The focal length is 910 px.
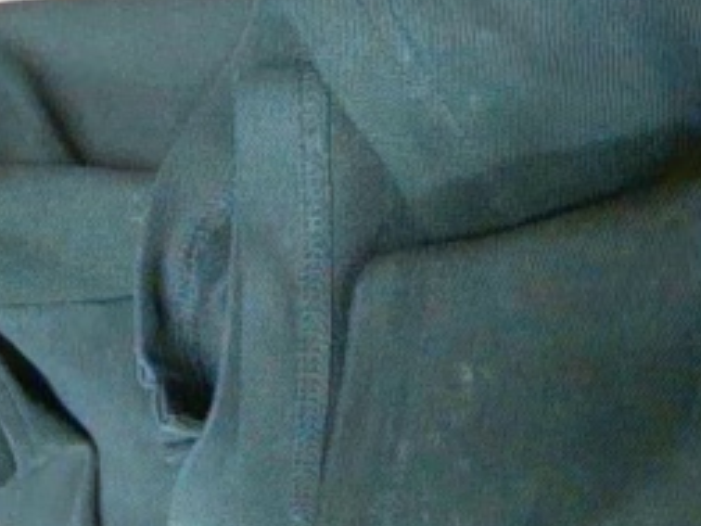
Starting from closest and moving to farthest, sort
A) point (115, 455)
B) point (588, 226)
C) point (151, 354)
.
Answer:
point (588, 226) → point (151, 354) → point (115, 455)

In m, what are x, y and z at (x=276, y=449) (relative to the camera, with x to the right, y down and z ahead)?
(-0.017, 0.043, 0.204)

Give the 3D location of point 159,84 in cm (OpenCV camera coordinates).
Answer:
(-5.0, -4.6, 23.5)

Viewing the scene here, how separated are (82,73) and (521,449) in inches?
5.75

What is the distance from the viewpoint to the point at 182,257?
209 millimetres

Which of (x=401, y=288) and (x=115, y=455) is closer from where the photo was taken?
(x=401, y=288)

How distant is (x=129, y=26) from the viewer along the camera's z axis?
234 mm

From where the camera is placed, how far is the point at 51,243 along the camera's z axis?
8.24 inches

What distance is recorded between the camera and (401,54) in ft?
0.634

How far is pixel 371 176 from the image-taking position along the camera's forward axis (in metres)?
0.197

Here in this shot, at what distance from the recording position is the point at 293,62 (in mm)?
202

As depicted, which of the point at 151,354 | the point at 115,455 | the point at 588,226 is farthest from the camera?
the point at 115,455

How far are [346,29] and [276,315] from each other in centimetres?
6.3

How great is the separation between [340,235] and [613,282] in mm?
56

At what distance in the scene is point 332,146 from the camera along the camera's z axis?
0.195m

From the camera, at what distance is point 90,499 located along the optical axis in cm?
24.8

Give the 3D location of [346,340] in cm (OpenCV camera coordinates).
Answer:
(-0.2, 1.7, 19.6)

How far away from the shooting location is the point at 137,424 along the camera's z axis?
23.7 cm

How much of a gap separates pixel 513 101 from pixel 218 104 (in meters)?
0.069

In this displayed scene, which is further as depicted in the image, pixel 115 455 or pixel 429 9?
pixel 115 455

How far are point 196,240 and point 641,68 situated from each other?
10.1 centimetres

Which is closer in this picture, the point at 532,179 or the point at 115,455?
the point at 532,179
